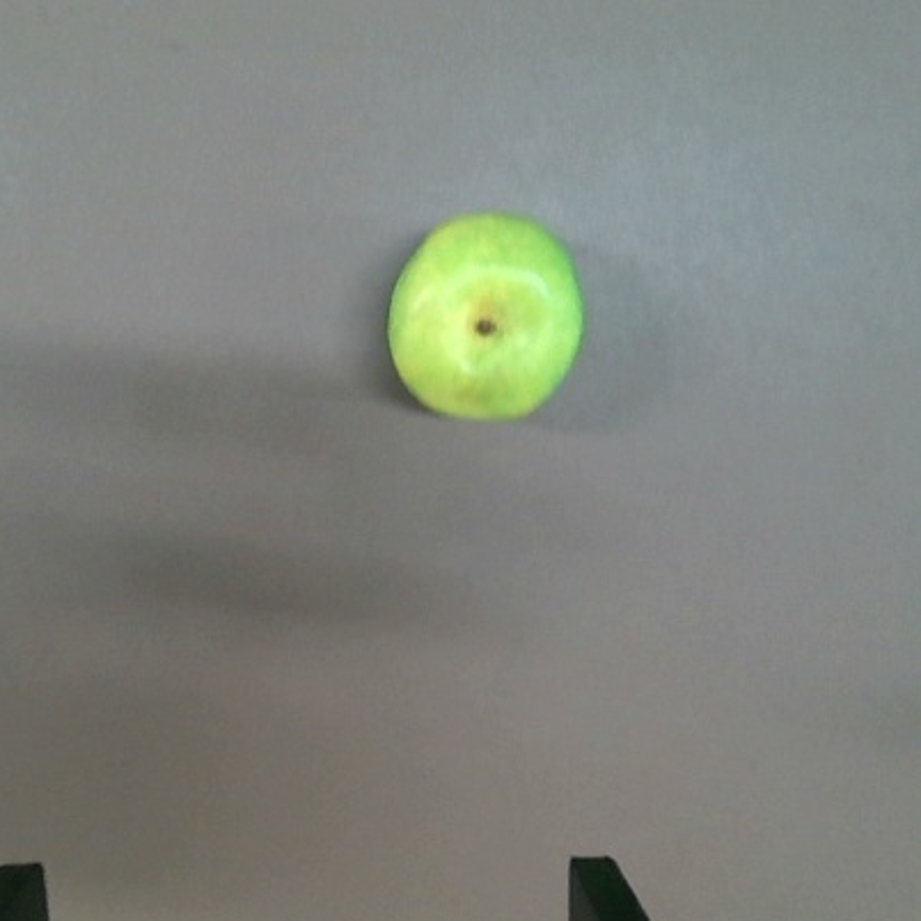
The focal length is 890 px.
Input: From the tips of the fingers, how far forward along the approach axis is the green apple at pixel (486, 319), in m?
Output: about 0.181 meters
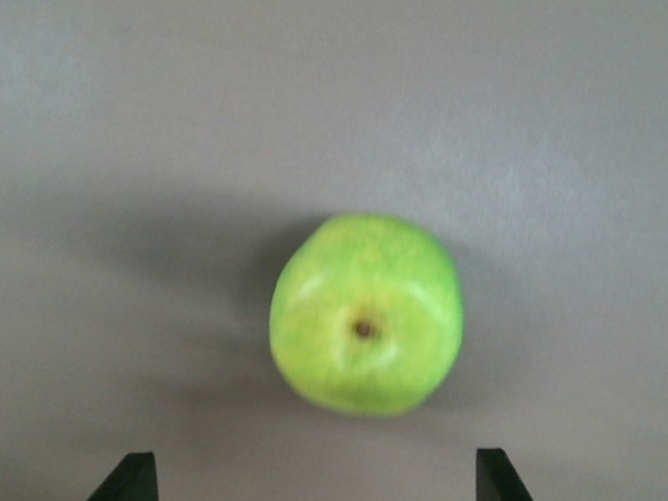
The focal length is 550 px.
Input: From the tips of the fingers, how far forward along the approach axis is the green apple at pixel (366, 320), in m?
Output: about 0.038 meters
